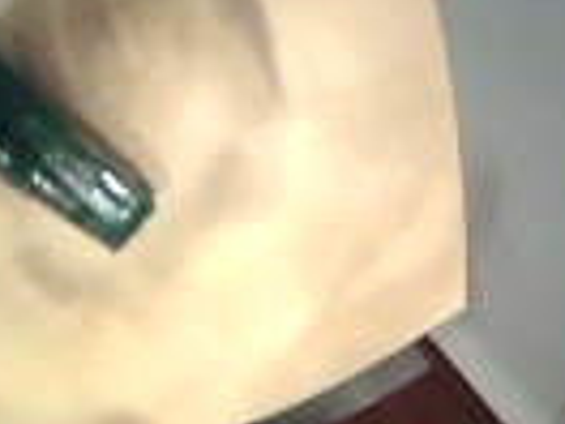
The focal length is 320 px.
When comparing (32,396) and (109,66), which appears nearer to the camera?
(109,66)

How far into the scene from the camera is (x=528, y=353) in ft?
2.838

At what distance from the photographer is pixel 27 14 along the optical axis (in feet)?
0.318

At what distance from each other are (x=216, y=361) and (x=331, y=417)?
1503mm

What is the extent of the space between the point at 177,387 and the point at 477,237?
101.3 centimetres

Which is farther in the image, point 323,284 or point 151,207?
point 323,284

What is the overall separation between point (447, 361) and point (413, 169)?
1549 mm

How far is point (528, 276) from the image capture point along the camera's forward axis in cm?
76.3

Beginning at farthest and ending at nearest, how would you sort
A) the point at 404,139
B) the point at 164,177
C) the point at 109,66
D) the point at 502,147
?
the point at 502,147 → the point at 404,139 → the point at 164,177 → the point at 109,66

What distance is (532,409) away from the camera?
0.912 metres

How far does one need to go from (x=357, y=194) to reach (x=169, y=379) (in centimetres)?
18.3

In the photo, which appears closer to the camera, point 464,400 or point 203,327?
point 203,327

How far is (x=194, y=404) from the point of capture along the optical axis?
23.0cm

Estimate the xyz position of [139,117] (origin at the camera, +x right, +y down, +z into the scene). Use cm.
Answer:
(-6.4, -4.1, 13.2)

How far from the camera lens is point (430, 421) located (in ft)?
3.946

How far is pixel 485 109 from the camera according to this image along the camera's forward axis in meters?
0.672

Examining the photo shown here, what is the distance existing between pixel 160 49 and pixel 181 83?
0.058 feet

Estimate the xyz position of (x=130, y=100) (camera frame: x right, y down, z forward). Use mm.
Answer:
(-67, -48, 128)

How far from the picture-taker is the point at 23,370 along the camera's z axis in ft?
0.565

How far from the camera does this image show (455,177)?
8.10 inches

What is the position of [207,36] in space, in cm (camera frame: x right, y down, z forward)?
(-3.3, -7.6, 12.5)

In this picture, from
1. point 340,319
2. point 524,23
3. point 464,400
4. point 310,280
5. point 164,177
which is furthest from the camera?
point 464,400

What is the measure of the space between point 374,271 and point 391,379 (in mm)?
1563
